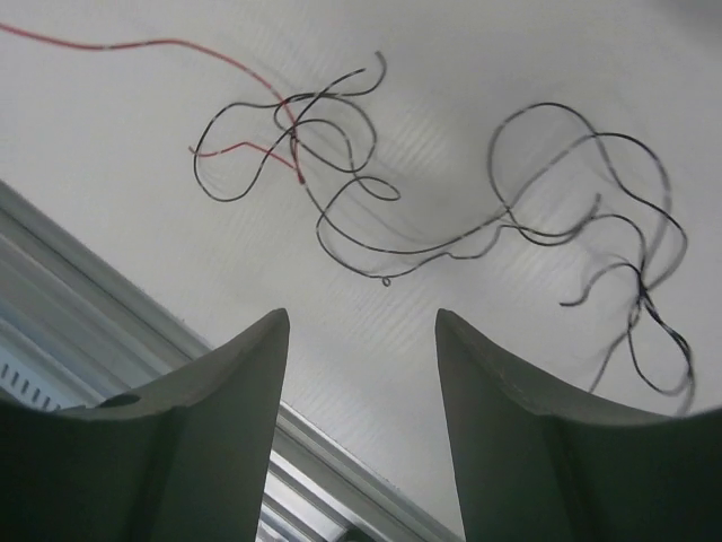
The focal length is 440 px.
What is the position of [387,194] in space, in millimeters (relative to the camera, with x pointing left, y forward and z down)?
(-15, 263, -49)

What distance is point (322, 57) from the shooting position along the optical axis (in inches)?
9.91

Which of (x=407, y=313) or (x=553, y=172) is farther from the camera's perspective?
(x=407, y=313)

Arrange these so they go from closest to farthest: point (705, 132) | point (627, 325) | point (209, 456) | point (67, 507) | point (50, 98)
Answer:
point (67, 507) → point (209, 456) → point (705, 132) → point (627, 325) → point (50, 98)

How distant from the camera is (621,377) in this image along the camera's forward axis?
0.851 feet

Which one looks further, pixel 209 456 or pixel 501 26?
pixel 501 26

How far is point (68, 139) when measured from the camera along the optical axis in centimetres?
30.1

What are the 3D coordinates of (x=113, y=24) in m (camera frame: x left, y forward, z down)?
(0.156, 0.274, -0.159)

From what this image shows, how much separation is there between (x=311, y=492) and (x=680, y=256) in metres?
0.29

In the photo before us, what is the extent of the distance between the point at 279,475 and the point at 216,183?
22.1 centimetres

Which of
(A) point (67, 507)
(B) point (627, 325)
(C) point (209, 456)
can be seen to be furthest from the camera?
(B) point (627, 325)

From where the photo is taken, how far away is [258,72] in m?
0.26

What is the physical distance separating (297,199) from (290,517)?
0.810ft

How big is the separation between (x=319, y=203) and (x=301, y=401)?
141 millimetres

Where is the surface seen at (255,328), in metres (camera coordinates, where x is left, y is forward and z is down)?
(0.032, 0.132, 0.015)

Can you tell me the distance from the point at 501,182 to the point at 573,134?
0.04 metres

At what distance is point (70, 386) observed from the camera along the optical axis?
35.8 cm

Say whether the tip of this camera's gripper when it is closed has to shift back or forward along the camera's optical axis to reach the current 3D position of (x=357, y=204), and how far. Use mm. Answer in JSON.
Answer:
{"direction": "forward", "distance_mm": 119}

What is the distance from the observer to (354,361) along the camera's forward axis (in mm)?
296

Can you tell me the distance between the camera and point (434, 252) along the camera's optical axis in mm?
265

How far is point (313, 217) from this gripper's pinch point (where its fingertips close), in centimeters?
14.2

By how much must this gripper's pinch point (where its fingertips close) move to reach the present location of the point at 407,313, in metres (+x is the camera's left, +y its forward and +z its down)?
(-0.030, 0.129, 0.005)

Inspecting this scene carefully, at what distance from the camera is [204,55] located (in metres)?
0.27

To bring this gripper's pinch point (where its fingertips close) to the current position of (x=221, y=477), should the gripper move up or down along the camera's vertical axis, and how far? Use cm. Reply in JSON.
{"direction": "down", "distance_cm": 2.2}

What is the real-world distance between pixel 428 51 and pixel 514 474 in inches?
8.96

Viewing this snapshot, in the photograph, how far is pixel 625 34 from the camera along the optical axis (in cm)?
21.8
